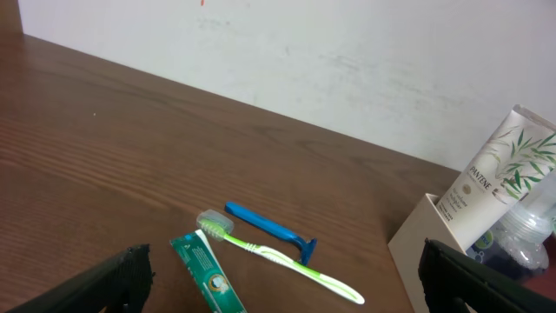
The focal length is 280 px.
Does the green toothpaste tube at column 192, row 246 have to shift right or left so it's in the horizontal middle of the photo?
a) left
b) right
b)
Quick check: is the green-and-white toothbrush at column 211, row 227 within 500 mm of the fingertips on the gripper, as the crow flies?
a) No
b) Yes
b)
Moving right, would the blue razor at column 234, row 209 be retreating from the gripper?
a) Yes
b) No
b)
